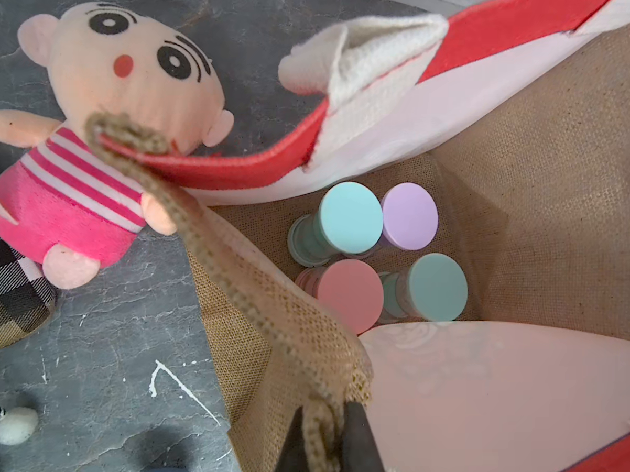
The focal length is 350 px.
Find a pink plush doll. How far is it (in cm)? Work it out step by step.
Position in the image: (70, 212)
Endpoints: (27, 255), (156, 21)
Apparent size = √((156 − 27)² + (255 − 21)²) = 267 px
Actual size ≈ 16.8 cm
Depth = focal length × actual size ÷ apparent size = 350 × 16.8 ÷ 267 = 22.0 cm
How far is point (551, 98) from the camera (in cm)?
21.8
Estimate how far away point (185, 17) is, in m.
0.330
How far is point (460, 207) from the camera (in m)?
0.318
